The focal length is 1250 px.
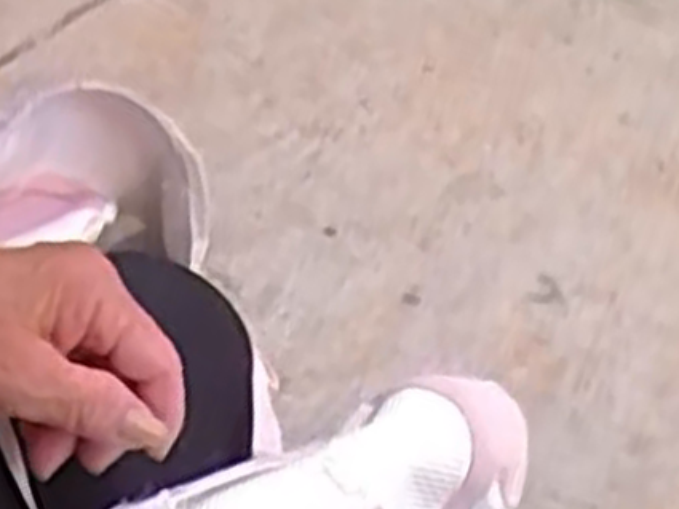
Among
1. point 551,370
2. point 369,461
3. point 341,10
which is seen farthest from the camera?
point 341,10

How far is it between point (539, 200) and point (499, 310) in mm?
115

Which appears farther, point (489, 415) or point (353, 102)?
point (353, 102)

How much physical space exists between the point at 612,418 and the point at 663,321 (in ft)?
0.305

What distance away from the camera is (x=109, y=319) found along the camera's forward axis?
16.58 inches

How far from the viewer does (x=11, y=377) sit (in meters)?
0.401

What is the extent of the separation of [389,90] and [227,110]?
149mm

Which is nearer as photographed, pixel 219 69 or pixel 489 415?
pixel 489 415

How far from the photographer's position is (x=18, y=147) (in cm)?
53.6

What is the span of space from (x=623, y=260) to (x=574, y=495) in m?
0.213

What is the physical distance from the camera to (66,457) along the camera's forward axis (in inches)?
17.97

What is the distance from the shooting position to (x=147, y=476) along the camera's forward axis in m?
0.459

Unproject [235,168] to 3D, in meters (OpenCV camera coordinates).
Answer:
(-0.089, -0.074, 1.092)

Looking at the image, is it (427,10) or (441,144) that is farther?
(427,10)

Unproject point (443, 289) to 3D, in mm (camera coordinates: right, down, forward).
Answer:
(85, 29, 1019)

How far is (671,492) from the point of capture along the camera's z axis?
35.28 inches

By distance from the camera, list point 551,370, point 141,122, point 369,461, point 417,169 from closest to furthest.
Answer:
point 369,461 → point 141,122 → point 551,370 → point 417,169

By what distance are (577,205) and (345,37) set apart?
0.290 meters

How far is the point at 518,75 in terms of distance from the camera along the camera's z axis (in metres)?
1.162

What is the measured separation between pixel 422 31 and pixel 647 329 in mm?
392

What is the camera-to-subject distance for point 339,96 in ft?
3.779

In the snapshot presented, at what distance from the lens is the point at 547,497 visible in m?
0.904

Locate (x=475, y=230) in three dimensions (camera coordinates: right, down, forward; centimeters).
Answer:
(11.4, -2.0, 104.4)
